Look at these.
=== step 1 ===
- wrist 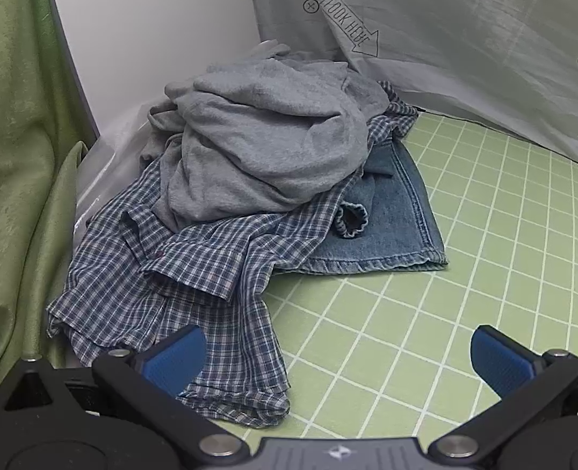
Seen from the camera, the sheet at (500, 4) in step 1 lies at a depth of 45.0 cm.
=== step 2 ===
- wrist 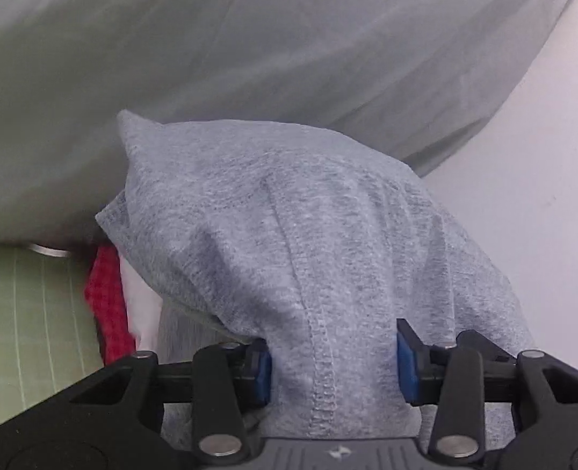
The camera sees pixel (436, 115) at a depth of 41.0 cm.
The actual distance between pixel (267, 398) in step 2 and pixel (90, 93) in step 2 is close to 26.9 cm.
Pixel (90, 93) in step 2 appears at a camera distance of 26.8 cm.
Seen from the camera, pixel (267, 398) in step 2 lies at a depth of 10.1 cm.
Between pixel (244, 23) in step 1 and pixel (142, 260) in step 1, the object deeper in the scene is pixel (244, 23) in step 1.
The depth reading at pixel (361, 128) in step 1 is 42.1 cm.
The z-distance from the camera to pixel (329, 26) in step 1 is 63.1 cm.
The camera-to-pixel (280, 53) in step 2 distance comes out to 30.2 cm.
